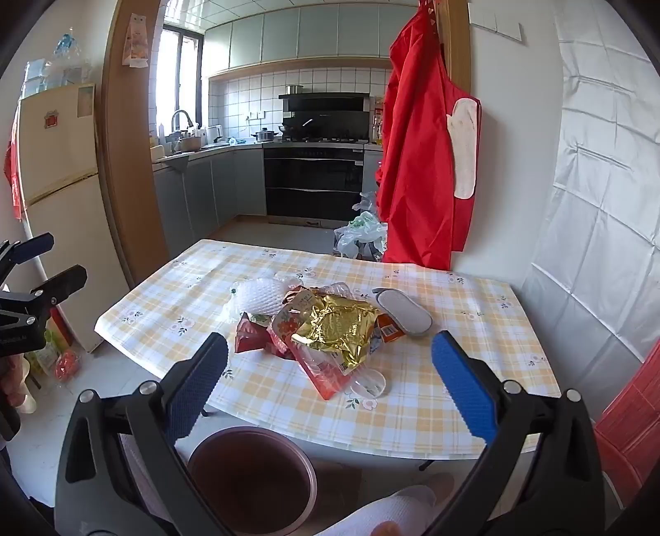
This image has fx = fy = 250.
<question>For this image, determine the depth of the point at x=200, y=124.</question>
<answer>approx. 93.3 in</answer>
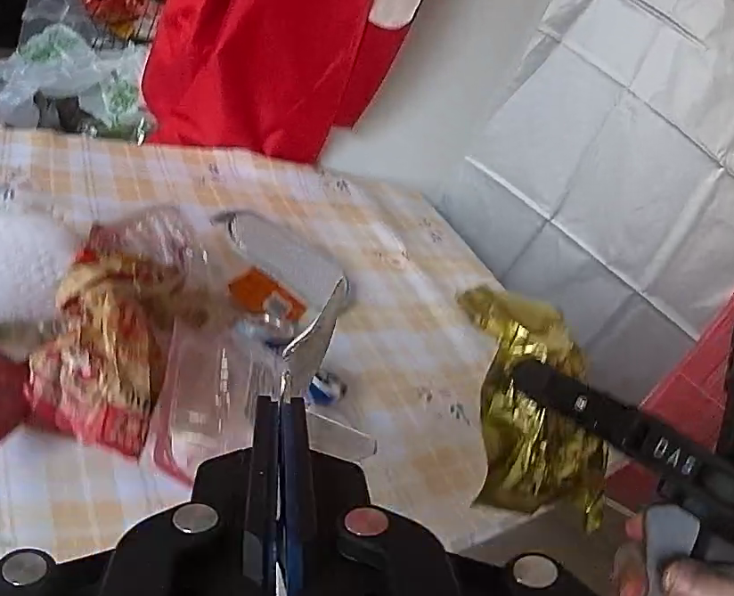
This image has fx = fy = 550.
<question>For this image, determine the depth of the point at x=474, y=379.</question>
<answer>approx. 25.1 in</answer>
